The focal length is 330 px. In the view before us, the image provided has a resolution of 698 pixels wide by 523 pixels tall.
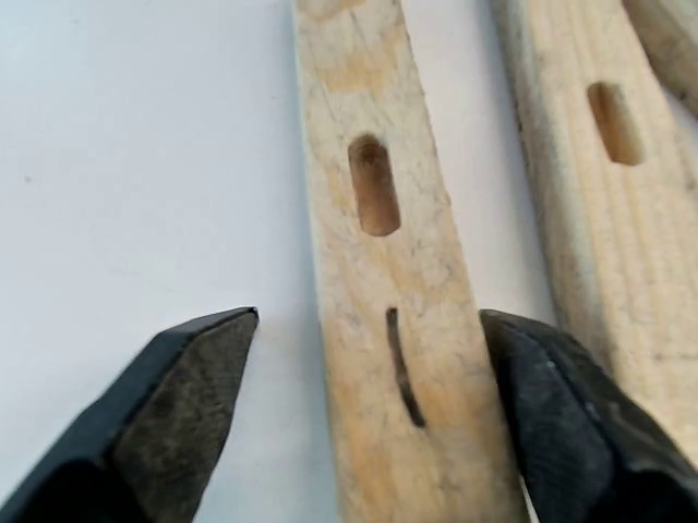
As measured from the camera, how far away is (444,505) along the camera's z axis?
0.223ft

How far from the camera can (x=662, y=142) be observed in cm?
10.3

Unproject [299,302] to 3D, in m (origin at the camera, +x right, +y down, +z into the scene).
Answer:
(-0.019, 0.005, 0.105)

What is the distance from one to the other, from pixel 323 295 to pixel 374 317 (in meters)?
0.01

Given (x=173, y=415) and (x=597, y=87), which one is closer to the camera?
(x=173, y=415)

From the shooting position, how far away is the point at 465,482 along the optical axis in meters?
0.07

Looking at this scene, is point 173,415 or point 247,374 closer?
point 173,415

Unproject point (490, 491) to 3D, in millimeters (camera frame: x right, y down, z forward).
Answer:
(27, 42, 68)

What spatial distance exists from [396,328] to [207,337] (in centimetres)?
4.2

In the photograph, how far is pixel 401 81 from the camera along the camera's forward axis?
0.10m

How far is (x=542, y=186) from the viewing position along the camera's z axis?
0.11 meters

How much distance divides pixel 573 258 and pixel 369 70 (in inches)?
3.24

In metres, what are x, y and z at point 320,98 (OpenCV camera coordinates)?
(-0.011, -0.056, 0.099)

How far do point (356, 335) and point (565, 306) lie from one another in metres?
0.07

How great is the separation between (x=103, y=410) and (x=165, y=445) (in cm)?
1.2

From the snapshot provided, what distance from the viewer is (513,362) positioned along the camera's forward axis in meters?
0.07

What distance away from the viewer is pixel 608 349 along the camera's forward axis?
0.278 ft

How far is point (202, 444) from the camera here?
0.07 metres

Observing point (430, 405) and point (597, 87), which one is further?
point (597, 87)

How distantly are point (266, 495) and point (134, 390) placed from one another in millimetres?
49

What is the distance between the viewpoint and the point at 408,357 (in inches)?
3.02
